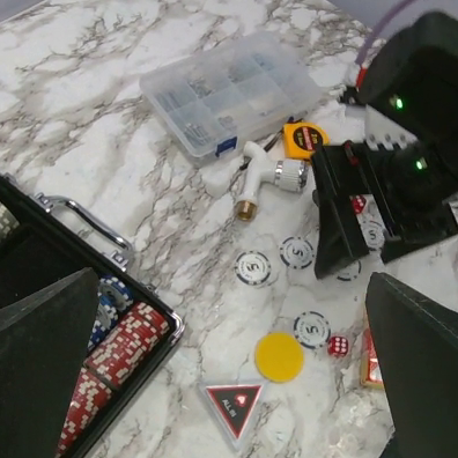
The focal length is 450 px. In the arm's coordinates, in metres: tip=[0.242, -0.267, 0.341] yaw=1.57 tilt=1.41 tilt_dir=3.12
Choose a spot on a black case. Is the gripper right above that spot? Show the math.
Black case: at (32, 211)
Going straight down, the gripper lands at: (192, 422)
Offset right in the picture ≈ -0.175 m
Offset up in the picture ≈ 0.187 m
Picture right, in the arm's axes = (cos(yaw), sin(yaw)) = (cos(1.57), sin(1.57)) = (0.001, 1.000)
Picture up, in the arm's axes = (-sin(yaw), cos(yaw)) = (-1.000, 0.001)
Move = offset right * picture right + offset up * picture up = -0.175 * (0.001, 1.000) + 0.187 * (-1.000, 0.001) = (-0.187, -0.175) m
Target = tip + move = (0.242, -0.267) + (-0.187, -0.175) = (0.055, -0.442) m
Distance to move = sqrt((-0.187)^2 + (-0.175)^2) = 0.256 m
Lined up (within 0.02 m)? 0.256 >= 0.02, so no
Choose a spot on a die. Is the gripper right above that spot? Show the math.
Die: at (338, 346)
Going straight down, the gripper lands at: (192, 422)
Offset right in the picture ≈ 0.143 m
Offset up in the picture ≈ 0.074 m
Picture right, in the arm's axes = (cos(yaw), sin(yaw)) = (cos(1.57), sin(1.57)) = (0.001, 1.000)
Picture up, in the arm's axes = (-sin(yaw), cos(yaw)) = (-1.000, 0.001)
Move = offset right * picture right + offset up * picture up = 0.143 * (0.001, 1.000) + 0.074 * (-1.000, 0.001) = (-0.074, 0.143) m
Target = tip + move = (0.242, -0.267) + (-0.074, 0.143) = (0.168, -0.124) m
Distance to move = sqrt((-0.074)^2 + 0.143^2) = 0.161 m
Lined up (within 0.02 m)? 0.161 >= 0.02, so no
